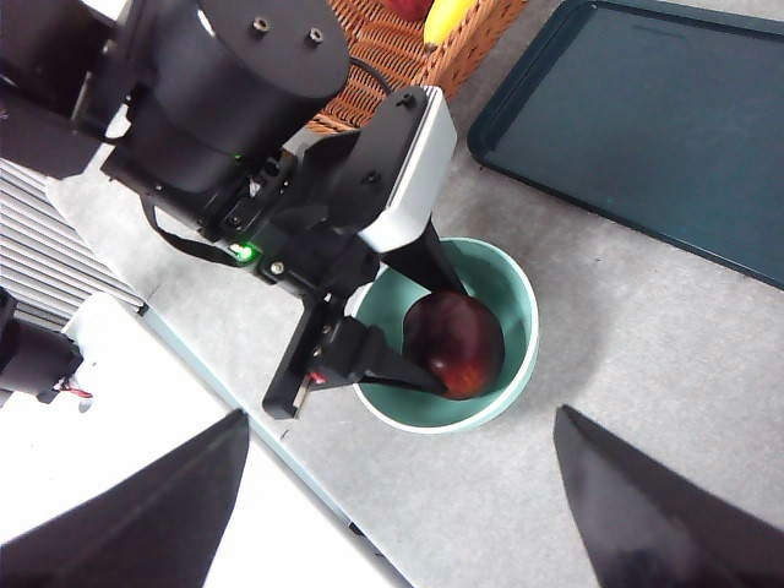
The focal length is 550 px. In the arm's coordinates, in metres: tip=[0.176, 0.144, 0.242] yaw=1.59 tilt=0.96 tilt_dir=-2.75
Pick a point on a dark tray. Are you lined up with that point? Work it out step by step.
Dark tray: pixel (638, 110)
Spot straight below the gripper: (590, 527)
Gap right in the picture ≈ 0.074 m
Gap up in the picture ≈ 0.254 m
Picture right, in the arm's axes = (cos(yaw), sin(yaw)) = (cos(1.59), sin(1.59)) = (-0.019, 1.000)
Picture up, in the arm's axes = (-sin(yaw), cos(yaw)) = (-1.000, -0.019)
Move = gap right * picture right + gap up * picture up = 0.074 * (-0.019, 1.000) + 0.254 * (-1.000, -0.019) = (-0.255, 0.069) m
New position = tip + move = (0.176, 0.144) + (-0.255, 0.069) = (-0.079, 0.213) m
Distance to move = sqrt((-0.255)^2 + 0.069^2) = 0.264 m
Lined up (within 0.02 m)? 0.264 >= 0.02, so no
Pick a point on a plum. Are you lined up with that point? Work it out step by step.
Plum: pixel (453, 337)
Spot straight below the gripper: (590, 527)
Gap right in the picture ≈ -0.041 m
Gap up in the picture ≈ 0.086 m
Picture right, in the arm's axes = (cos(yaw), sin(yaw)) = (cos(1.59), sin(1.59)) = (-0.019, 1.000)
Picture up, in the arm's axes = (-sin(yaw), cos(yaw)) = (-1.000, -0.019)
Move = gap right * picture right + gap up * picture up = -0.041 * (-0.019, 1.000) + 0.086 * (-1.000, -0.019) = (-0.085, -0.043) m
New position = tip + move = (0.176, 0.144) + (-0.085, -0.043) = (0.091, 0.101) m
Distance to move = sqrt((-0.085)^2 + (-0.043)^2) = 0.095 m
Lined up (within 0.02 m)? 0.095 >= 0.02, so no
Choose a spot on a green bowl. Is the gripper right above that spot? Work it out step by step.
Green bowl: pixel (494, 278)
Spot straight below the gripper: (590, 527)
Gap right in the picture ≈ -0.027 m
Gap up in the picture ≈ 0.137 m
Picture right, in the arm's axes = (cos(yaw), sin(yaw)) = (cos(1.59), sin(1.59)) = (-0.019, 1.000)
Picture up, in the arm's axes = (-sin(yaw), cos(yaw)) = (-1.000, -0.019)
Move = gap right * picture right + gap up * picture up = -0.027 * (-0.019, 1.000) + 0.137 * (-1.000, -0.019) = (-0.136, -0.030) m
New position = tip + move = (0.176, 0.144) + (-0.136, -0.030) = (0.040, 0.114) m
Distance to move = sqrt((-0.136)^2 + (-0.030)^2) = 0.139 m
Lined up (within 0.02 m)? 0.139 >= 0.02, so no
